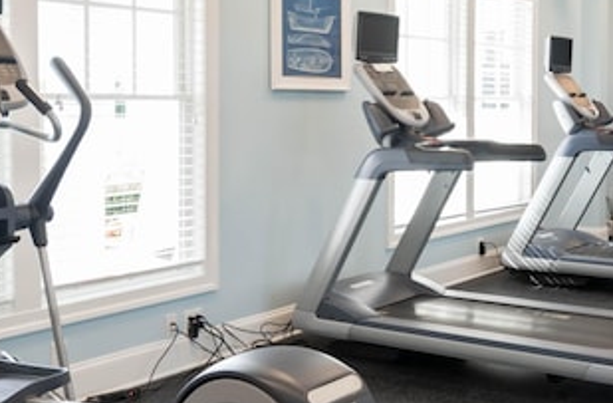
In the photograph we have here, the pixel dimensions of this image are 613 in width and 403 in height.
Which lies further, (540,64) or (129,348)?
(540,64)

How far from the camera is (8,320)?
3826mm

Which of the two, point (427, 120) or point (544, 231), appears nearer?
point (427, 120)

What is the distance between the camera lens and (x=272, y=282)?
497 centimetres

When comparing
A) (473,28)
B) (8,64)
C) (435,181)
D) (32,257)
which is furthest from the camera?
(473,28)

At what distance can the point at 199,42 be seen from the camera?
4468 millimetres

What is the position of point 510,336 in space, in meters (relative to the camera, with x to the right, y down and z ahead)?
(0.93, 0.62, 4.00)

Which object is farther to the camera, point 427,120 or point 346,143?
point 346,143

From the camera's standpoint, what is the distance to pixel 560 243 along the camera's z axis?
620 cm

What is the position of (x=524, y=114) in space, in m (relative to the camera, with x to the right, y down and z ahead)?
(1.76, -0.71, 7.01)

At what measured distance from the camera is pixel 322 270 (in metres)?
4.63

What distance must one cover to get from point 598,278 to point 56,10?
4.22 m

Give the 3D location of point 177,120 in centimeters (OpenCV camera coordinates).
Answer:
(-62, -40, 446)

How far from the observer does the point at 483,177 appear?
265 inches

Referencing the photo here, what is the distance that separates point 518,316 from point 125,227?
1.95 meters

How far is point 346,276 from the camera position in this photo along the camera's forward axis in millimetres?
5235

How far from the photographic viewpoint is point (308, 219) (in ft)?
16.9

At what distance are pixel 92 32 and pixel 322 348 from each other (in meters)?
1.99

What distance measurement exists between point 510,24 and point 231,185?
3229 mm

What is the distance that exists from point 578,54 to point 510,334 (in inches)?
172

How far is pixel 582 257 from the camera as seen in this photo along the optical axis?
236 inches

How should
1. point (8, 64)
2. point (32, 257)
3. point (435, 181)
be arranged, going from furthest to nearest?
point (435, 181) → point (32, 257) → point (8, 64)

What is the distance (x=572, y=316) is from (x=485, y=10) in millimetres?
2974
